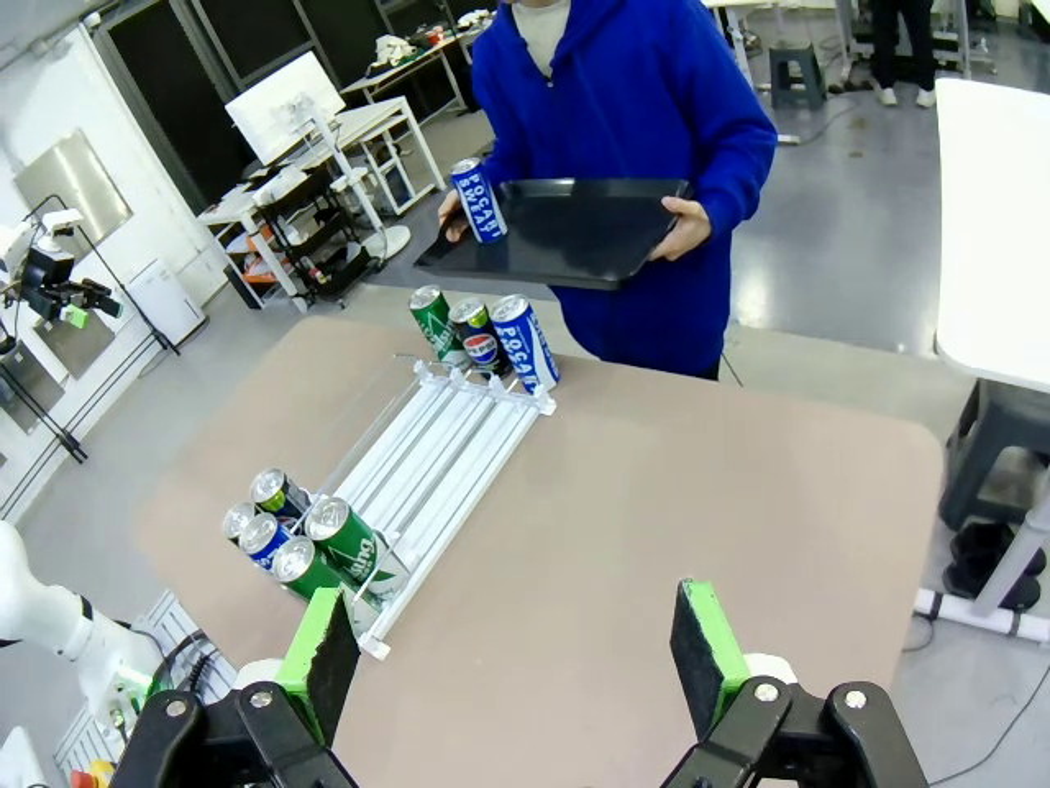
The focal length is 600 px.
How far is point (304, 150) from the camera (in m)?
3.190
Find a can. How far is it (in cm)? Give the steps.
Pixel: (515, 320)
Edges: (505, 297), (542, 385)
Span in the image = sqrt((542 - 505)^2 + (385 - 297)^2) = 95 px
Real span: about 12.3 cm
Distance from the camera = focal length * real span / span in the image = 600 * 12.3 / 95 = 77.7 cm
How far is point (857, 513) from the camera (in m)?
0.525
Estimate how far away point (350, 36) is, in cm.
444.5
